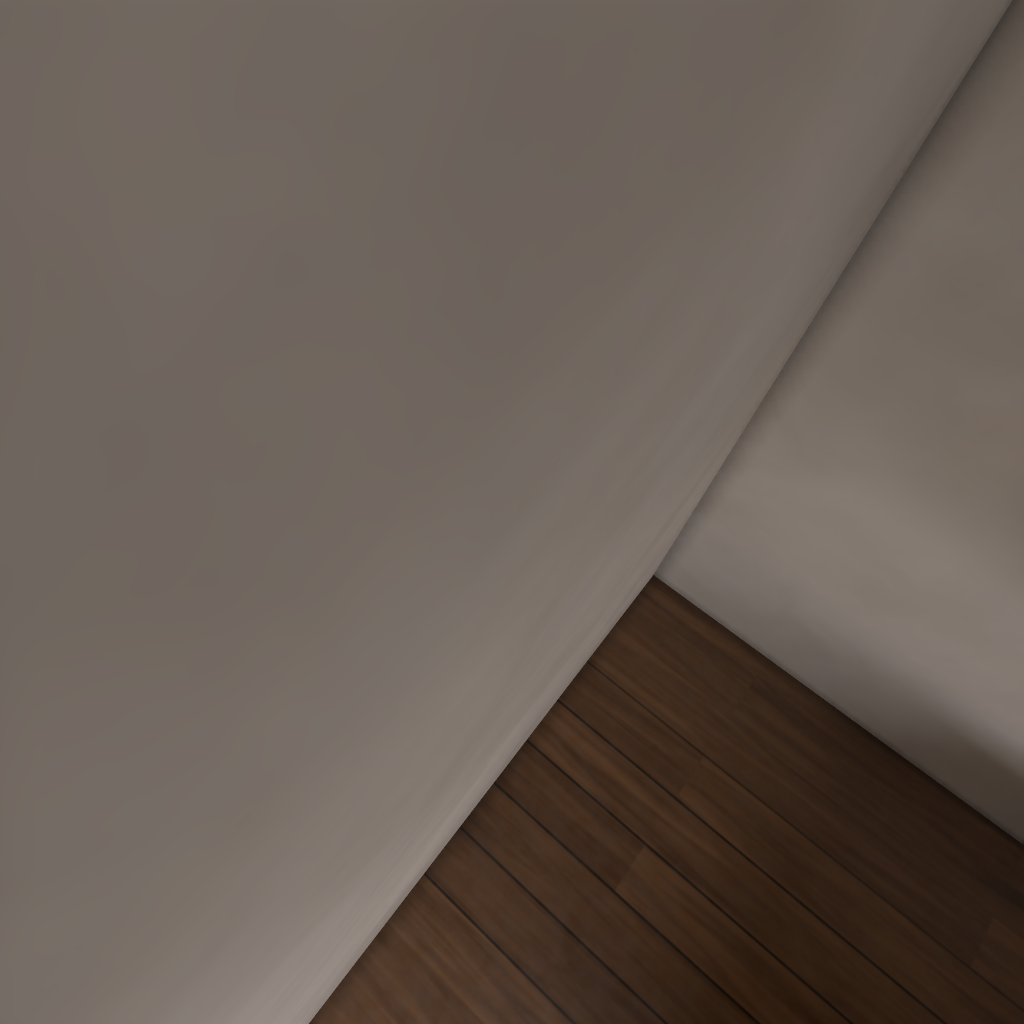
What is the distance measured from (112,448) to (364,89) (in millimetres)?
52

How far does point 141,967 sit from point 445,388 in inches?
8.53

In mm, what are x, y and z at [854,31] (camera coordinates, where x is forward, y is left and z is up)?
(210, -116, 163)

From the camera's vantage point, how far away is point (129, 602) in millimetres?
93

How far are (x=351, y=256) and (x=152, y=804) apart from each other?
0.127 m

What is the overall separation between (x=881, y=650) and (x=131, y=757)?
1.542 metres

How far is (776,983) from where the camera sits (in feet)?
4.925

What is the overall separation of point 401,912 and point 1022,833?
1578mm

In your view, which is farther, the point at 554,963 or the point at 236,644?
the point at 554,963

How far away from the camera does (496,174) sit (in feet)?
0.333

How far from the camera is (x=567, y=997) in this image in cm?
150.0

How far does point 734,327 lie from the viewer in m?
0.376

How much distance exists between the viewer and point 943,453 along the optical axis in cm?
86.4

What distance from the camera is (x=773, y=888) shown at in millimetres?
1578

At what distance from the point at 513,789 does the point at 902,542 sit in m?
1.149

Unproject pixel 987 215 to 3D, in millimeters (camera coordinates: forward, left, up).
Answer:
(618, -473, 295)

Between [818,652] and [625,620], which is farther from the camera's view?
[625,620]

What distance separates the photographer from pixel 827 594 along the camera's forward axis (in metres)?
1.334

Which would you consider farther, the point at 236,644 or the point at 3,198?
the point at 236,644

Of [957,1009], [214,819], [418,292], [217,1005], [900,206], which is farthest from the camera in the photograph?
[957,1009]

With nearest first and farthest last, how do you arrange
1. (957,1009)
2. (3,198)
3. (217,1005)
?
(3,198), (217,1005), (957,1009)

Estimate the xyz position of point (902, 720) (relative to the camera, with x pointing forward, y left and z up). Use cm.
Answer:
(153.6, -96.7, -51.6)

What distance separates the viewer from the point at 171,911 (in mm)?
193
